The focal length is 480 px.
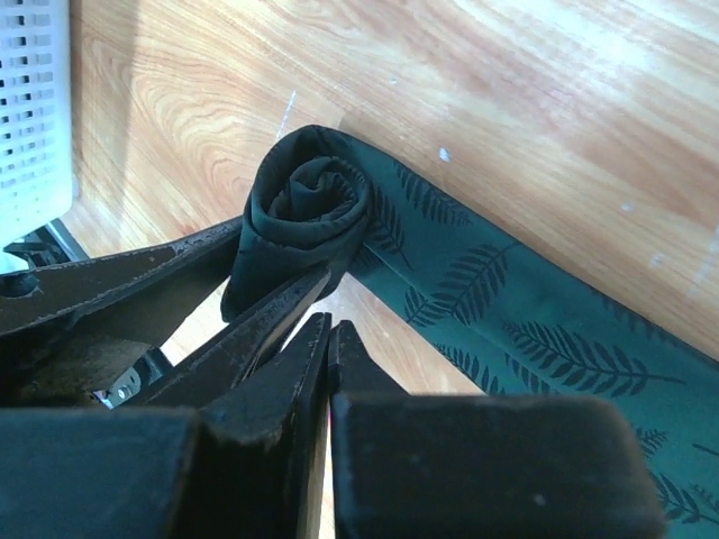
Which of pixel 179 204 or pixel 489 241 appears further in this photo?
pixel 179 204

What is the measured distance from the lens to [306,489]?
85 millimetres

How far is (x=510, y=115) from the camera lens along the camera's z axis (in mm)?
132

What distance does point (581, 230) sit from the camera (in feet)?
0.423

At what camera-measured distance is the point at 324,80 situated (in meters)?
0.169

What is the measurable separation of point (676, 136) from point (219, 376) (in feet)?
0.382

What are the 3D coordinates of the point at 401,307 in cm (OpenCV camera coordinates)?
(1.5, 1.3, 17.1)

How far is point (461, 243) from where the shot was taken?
0.481ft

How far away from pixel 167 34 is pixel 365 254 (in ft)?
0.475

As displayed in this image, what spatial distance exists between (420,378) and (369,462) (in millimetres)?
157

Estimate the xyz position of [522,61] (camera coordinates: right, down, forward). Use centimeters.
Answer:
(4.2, -5.4, 12.5)

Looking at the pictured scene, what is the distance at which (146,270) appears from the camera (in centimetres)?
12.1

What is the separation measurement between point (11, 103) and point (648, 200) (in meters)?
0.305

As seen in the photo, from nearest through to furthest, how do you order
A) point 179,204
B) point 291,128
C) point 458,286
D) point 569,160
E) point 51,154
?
point 569,160 < point 458,286 < point 291,128 < point 179,204 < point 51,154

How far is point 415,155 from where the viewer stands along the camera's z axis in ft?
0.507

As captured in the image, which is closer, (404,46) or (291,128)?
(404,46)

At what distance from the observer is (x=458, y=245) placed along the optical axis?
147 mm

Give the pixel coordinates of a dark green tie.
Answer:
(553,348)
